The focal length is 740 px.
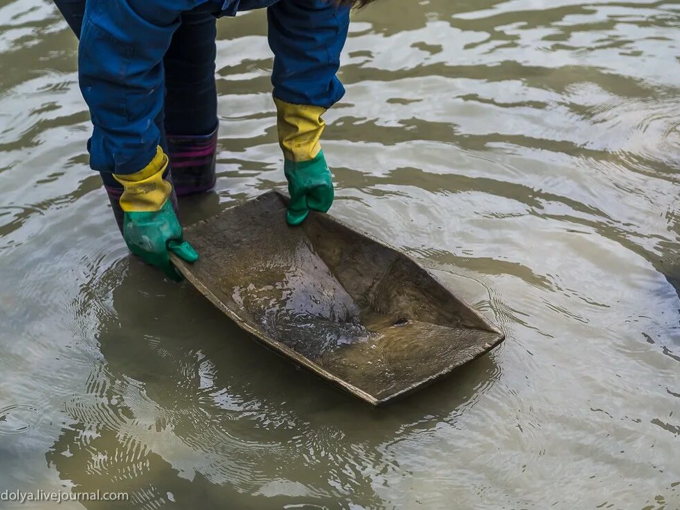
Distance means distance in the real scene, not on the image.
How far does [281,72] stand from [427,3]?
2.49 m

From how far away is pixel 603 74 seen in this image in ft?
13.3

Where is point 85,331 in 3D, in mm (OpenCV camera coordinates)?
(-900, 270, 2598)

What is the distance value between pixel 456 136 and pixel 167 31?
6.09ft

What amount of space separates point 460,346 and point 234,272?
888mm

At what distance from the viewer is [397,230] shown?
304cm

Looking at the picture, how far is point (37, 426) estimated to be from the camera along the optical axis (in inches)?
89.6

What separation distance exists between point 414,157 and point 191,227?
1208 millimetres

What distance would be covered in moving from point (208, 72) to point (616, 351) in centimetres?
182

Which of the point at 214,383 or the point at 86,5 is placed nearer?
the point at 86,5

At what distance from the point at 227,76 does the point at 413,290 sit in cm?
206

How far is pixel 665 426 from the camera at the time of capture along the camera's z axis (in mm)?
2248

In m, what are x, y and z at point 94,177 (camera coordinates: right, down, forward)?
(-1.11, -0.35, 3.31)

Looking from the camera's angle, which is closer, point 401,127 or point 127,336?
point 127,336

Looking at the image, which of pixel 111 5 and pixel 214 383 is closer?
pixel 111 5

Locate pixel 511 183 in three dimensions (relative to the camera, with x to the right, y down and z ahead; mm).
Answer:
(766, -320, 3298)

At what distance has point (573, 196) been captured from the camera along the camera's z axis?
3227 millimetres

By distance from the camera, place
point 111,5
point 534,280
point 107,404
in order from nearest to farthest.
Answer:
1. point 111,5
2. point 107,404
3. point 534,280

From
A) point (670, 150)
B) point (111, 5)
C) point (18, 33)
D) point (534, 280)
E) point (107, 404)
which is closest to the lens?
point (111, 5)

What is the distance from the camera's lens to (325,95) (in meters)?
2.64

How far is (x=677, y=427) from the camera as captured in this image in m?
2.24

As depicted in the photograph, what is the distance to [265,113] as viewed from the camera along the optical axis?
375 centimetres

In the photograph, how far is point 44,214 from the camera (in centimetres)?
309
